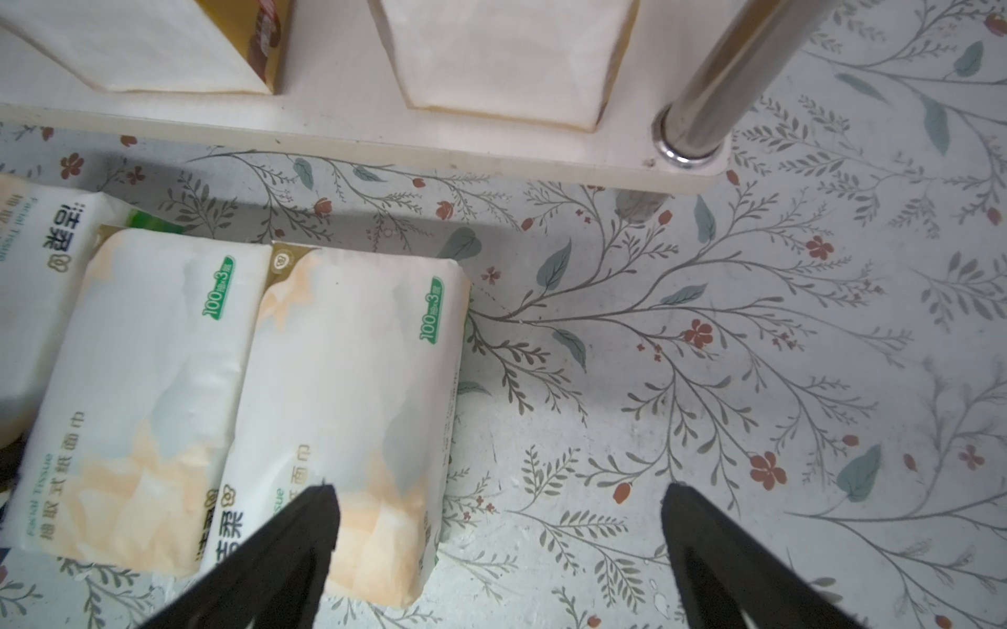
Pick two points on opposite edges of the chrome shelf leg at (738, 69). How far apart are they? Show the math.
Physical size ≈ 2.1 cm
Edge pixels: (712, 49), (765, 89)
Size in the image = √((765 - 712)² + (89 - 49)²) = 66 px
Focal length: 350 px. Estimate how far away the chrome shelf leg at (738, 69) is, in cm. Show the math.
Depth = focal length × physical size / size in the image = 350 × 2.1 / 66 = 11.1 cm
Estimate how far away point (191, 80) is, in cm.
15.3
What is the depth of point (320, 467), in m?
0.14
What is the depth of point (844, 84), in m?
0.23
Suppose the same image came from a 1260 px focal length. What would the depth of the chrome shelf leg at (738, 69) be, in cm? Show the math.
Depth = focal length × physical size / size in the image = 1260 × 2.1 / 66 = 40.1 cm
